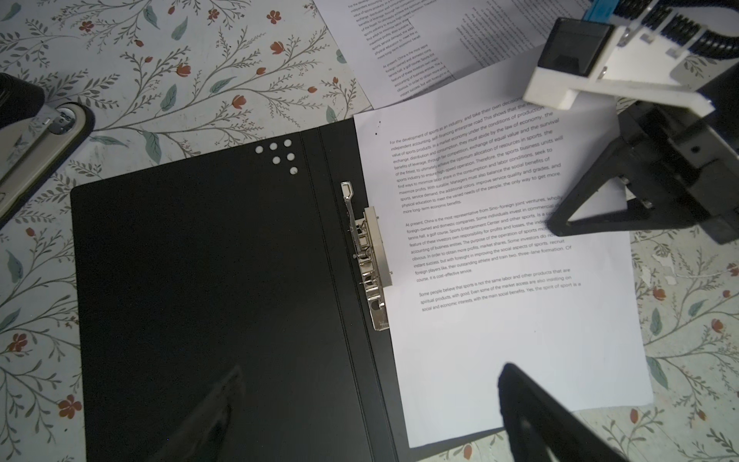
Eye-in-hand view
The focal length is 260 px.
I need to know whether the folder at pixel 199,280 is less than 10 cm from the hand's fingertips. Answer in JSON.
Answer: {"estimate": false}
If you want to line up with the printed white sheet at pixel 500,320, is it a left or a right move? Answer in JSON.
Answer: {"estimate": "right"}
how far in front of the tool tip is the printed white sheet at pixel 500,320, along the approach
Give it in centimeters. Answer in JSON.
Answer: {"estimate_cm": 11.9}
